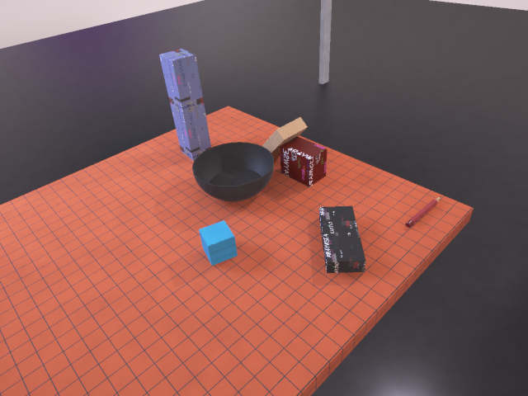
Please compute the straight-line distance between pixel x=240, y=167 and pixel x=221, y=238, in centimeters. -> about 21.8 cm
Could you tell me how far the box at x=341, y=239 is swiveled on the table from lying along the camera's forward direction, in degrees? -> about 4 degrees
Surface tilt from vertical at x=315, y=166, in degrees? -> about 0 degrees
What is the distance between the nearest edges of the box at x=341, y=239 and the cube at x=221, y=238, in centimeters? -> about 12.1 cm
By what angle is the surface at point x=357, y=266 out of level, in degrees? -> about 89 degrees
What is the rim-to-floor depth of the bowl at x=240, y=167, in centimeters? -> about 4.4 cm
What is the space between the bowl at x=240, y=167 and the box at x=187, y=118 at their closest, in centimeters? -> about 6.4 cm
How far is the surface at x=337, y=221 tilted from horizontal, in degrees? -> about 0 degrees
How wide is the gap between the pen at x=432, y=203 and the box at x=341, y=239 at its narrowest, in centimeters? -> about 7.5 cm
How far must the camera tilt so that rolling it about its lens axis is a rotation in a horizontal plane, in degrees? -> about 52 degrees
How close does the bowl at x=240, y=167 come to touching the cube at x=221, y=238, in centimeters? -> about 6.2 cm
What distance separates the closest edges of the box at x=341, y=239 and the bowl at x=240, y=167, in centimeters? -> about 9.6 cm
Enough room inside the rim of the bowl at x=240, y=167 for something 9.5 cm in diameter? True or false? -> true
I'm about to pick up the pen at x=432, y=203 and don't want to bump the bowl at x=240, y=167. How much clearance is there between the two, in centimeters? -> about 21.9 cm
